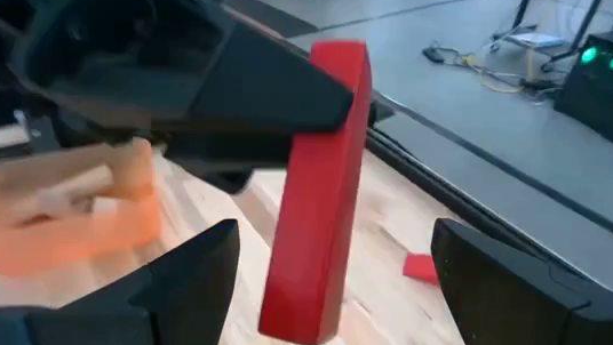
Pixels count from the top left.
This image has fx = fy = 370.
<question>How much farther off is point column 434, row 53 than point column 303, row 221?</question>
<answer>322.4 cm</answer>
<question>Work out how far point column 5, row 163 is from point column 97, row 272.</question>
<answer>17.9 cm</answer>
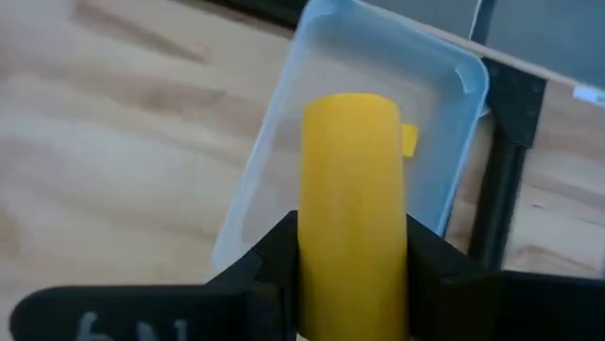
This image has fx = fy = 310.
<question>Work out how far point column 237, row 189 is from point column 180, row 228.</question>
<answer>5.2 cm</answer>
